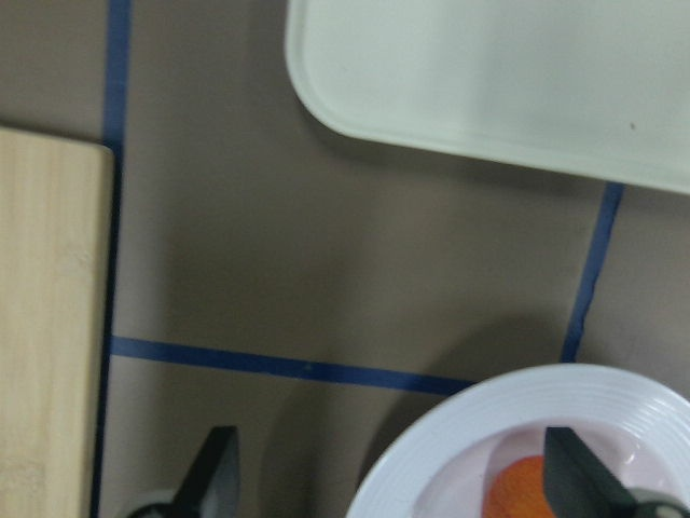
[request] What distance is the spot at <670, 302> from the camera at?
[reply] The camera is 27.2 cm from the spot at <670, 302>.
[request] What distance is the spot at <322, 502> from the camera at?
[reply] The camera is 27.9 cm from the spot at <322, 502>.
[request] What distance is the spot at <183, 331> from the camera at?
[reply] The camera is 25.7 cm from the spot at <183, 331>.
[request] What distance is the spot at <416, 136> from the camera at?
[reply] The camera is 24.1 cm from the spot at <416, 136>.
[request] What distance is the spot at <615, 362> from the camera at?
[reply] The camera is 27.6 cm from the spot at <615, 362>.
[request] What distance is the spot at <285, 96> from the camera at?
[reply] The camera is 23.7 cm from the spot at <285, 96>.
